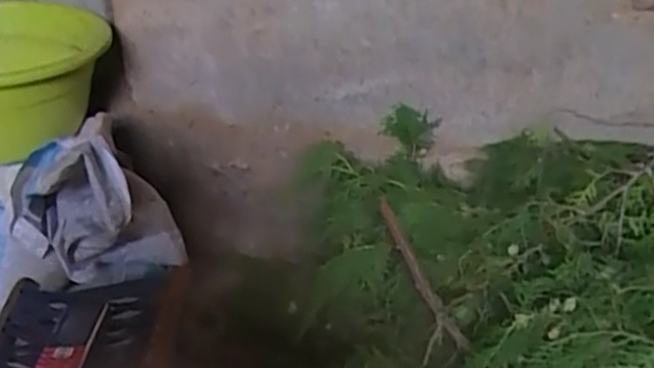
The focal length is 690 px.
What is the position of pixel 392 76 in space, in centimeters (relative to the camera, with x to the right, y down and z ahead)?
(10.1, -16.8, 108.7)

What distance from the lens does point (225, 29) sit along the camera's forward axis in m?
1.174

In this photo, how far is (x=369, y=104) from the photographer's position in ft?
3.679

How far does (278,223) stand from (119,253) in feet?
0.945

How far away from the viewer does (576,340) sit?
62.7cm

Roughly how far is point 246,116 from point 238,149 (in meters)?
0.063

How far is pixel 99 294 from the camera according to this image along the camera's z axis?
838 mm

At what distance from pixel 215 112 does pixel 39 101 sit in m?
0.313

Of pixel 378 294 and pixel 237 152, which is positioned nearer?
pixel 378 294

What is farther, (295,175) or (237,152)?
(237,152)

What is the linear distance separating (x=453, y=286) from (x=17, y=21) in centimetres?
98.4

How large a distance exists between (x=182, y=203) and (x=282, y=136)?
0.891 feet

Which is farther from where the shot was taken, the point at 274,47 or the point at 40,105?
the point at 274,47

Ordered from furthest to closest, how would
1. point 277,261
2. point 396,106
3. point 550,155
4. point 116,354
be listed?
point 277,261, point 396,106, point 550,155, point 116,354

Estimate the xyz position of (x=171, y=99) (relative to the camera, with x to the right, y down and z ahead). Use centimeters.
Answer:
(-28.7, -15.6, 126.1)

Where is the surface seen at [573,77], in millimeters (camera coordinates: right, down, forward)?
(345, -149, 985)

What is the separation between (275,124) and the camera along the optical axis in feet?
3.945

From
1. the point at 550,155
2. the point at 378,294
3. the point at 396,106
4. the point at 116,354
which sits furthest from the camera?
the point at 396,106

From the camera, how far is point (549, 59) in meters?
0.975

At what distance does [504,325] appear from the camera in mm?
671

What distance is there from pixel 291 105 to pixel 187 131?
0.208 metres

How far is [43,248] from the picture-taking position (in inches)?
41.70

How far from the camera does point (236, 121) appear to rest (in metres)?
1.243
